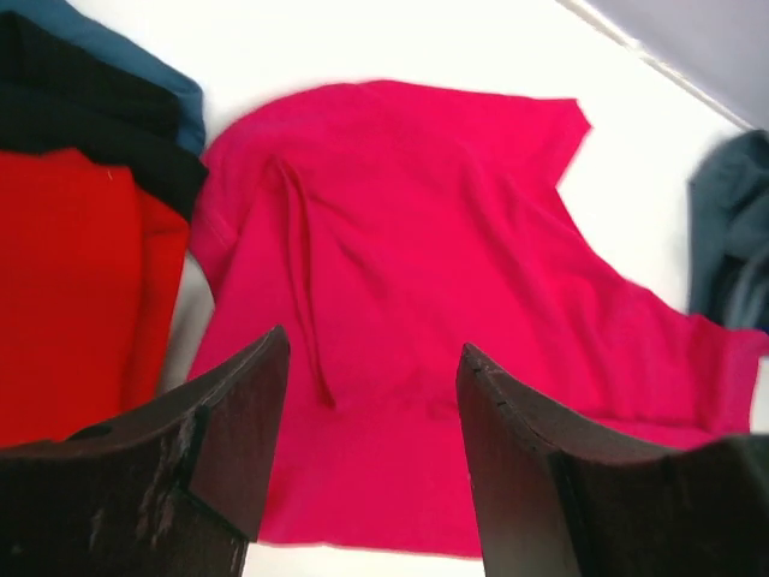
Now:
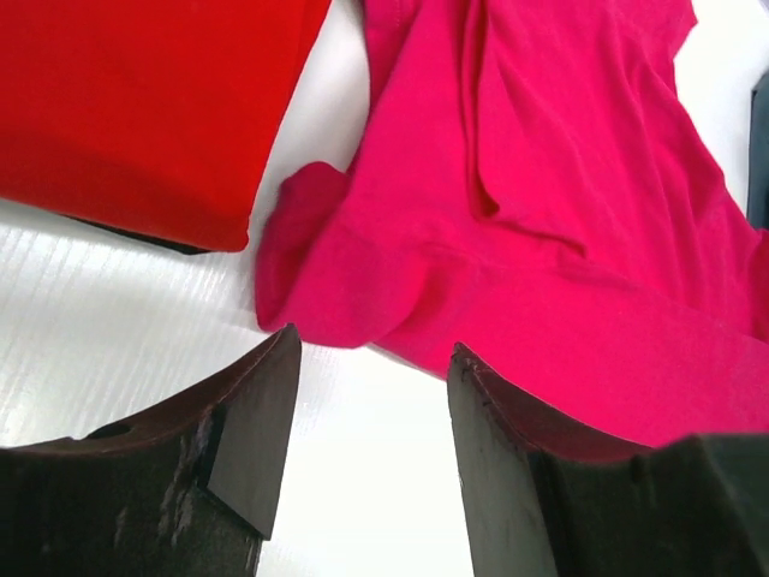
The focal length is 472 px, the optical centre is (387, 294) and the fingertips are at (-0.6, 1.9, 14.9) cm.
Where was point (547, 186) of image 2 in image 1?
[415, 349]
